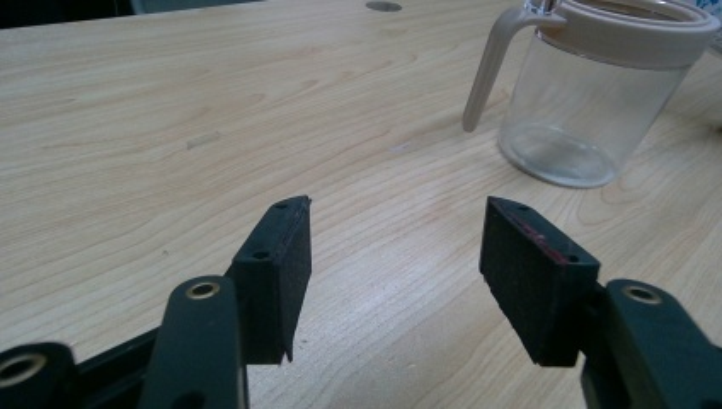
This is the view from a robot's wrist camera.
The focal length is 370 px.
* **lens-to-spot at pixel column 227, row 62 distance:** 326 mm.
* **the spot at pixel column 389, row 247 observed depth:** 179 mm.
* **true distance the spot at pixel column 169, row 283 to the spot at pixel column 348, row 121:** 160 mm.
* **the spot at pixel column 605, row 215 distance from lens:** 207 mm.
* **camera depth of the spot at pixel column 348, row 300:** 156 mm.
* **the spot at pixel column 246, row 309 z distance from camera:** 71 mm.
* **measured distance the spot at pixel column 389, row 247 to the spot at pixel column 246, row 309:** 114 mm.
